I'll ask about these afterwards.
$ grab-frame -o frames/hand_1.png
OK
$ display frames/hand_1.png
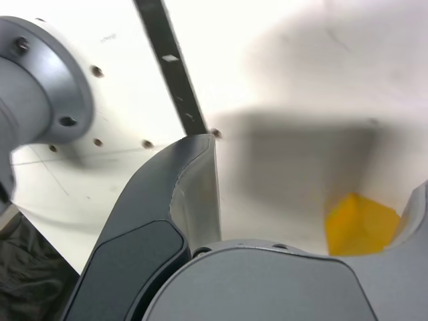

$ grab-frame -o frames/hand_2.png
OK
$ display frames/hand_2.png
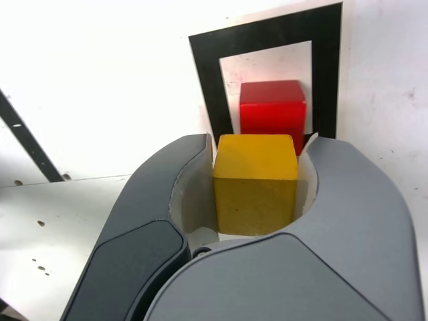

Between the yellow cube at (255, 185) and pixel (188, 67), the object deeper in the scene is pixel (188, 67).
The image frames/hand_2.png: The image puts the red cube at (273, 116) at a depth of 16.0 cm.
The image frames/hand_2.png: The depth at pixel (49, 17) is 18.1 cm.
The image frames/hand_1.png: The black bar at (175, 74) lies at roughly 18.6 cm from the camera.
